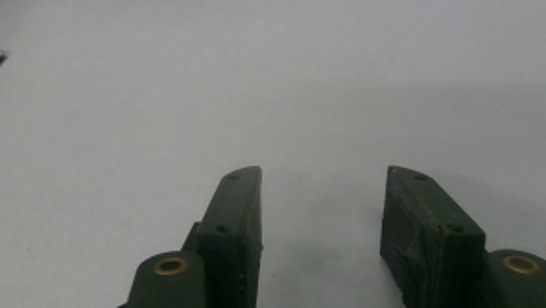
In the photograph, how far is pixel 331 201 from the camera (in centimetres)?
12.3

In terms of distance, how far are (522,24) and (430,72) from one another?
1.41 inches

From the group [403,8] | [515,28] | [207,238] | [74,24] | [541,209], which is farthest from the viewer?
[74,24]

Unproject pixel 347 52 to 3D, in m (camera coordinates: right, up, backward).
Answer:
(0.029, 0.039, -0.157)

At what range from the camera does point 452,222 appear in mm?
68

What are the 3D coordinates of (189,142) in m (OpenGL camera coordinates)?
(-0.032, 0.004, -0.158)

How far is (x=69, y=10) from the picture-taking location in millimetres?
257

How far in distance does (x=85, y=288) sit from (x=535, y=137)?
0.492 ft

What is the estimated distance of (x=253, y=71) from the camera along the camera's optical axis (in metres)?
0.169

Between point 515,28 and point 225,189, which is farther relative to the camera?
point 515,28

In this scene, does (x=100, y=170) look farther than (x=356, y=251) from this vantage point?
Yes

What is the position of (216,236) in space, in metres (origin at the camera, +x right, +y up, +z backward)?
(-0.010, -0.015, -0.070)

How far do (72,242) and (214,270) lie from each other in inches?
4.01

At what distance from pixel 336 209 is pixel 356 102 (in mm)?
42

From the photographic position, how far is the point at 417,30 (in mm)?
152

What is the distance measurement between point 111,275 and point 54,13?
7.81 inches

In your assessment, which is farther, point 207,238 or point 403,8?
point 403,8

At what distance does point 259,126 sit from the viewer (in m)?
0.151

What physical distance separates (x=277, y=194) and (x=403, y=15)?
0.088 m

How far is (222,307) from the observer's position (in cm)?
7.2

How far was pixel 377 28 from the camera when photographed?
15.9 centimetres

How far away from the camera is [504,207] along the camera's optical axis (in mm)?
105

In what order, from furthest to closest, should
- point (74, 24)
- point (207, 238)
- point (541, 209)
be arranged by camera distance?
point (74, 24), point (541, 209), point (207, 238)
